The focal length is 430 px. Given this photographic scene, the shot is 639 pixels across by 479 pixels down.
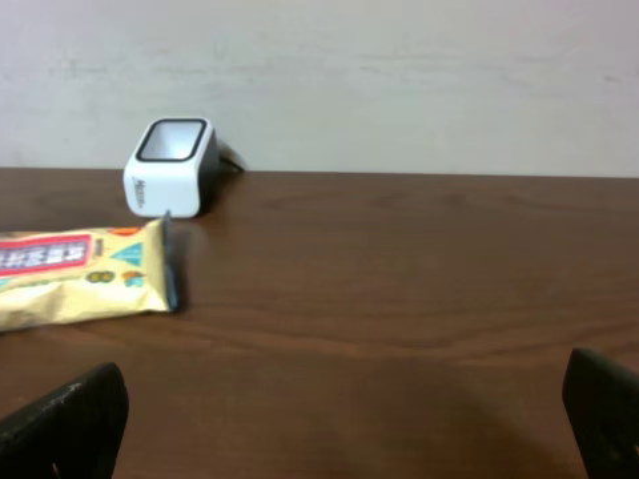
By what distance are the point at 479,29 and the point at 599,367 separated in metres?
0.500

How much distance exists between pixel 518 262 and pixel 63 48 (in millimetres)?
602

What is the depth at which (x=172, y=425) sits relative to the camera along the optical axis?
27.5 centimetres

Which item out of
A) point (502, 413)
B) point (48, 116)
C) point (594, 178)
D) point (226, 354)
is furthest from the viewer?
point (48, 116)

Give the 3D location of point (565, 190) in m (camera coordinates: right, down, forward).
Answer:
(0.306, -0.060, 0.524)

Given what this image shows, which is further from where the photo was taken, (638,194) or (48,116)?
(48,116)

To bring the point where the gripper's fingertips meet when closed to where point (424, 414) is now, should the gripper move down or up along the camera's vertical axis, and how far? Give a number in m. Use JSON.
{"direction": "down", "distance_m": 0.076}

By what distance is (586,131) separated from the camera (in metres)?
0.529

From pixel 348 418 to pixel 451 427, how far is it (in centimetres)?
6.4

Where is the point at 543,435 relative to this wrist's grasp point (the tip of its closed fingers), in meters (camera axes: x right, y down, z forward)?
(0.131, 0.083, 0.158)

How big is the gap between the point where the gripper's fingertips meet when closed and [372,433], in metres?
0.190

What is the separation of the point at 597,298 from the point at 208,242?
369 mm

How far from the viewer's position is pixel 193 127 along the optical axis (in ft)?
1.722

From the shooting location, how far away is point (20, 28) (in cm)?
55.3

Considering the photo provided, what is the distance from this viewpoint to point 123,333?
34.9 centimetres

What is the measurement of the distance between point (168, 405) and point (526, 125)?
1.662 ft

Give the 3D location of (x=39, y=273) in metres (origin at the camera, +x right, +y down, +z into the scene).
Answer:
(-0.228, 0.028, 0.357)

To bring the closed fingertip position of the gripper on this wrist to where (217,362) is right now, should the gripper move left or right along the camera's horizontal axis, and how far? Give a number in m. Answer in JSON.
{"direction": "left", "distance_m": 0.077}

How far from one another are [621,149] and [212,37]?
533 mm

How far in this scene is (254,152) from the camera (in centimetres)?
60.1

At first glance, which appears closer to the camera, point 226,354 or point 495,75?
point 226,354

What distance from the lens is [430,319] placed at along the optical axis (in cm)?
34.2

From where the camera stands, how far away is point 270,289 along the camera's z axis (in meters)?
0.387

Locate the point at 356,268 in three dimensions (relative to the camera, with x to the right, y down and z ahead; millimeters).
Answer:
(35, 27, 408)

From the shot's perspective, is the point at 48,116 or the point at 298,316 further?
the point at 48,116

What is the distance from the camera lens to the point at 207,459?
254 millimetres

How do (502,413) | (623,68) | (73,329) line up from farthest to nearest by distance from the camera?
1. (623,68)
2. (73,329)
3. (502,413)
